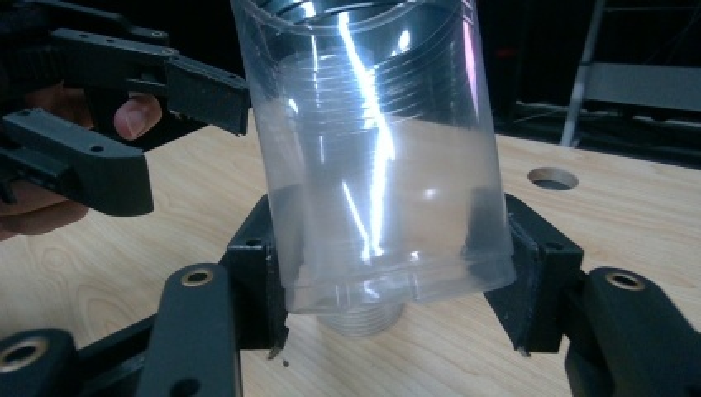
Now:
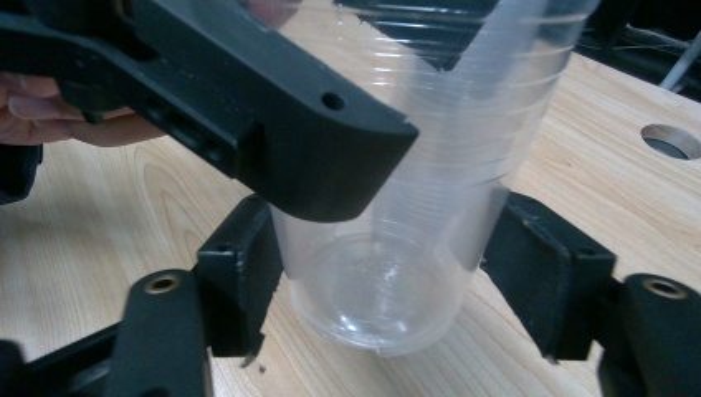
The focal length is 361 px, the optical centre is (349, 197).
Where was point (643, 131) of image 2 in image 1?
[530, 175]
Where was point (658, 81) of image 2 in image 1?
[558, 139]
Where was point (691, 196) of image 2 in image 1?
[578, 216]
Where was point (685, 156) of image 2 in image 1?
[568, 187]
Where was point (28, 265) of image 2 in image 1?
out of view
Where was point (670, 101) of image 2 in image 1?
[545, 150]
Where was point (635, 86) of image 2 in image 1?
[516, 143]
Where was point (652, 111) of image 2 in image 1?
[532, 159]
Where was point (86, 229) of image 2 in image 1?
hidden
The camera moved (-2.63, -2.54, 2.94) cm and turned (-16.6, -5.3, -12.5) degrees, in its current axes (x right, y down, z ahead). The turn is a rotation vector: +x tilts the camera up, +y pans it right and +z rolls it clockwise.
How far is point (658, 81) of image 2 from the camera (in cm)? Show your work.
Match in image 1: (558, 139)
Lens distortion: small
Without the rotation = (558, 139) rotated by (16.6, 5.3, 12.5) degrees = (645, 76)
Parallax in x = 645 - 658 = -13 px
Pixels from centre = 645 - 349 = 296 px
Depth = (focal length × move right - pixels from centre × move ahead) / parallax = (361 × (-2.63) - 296 × 2.94) / (-13) = (-949.43 - 870.24) / (-13) = -1819.67 / (-13) = 140.0 cm
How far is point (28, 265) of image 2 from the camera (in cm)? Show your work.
Match in image 1: out of view, so can't triangulate
Depth ≈ 24.5 cm
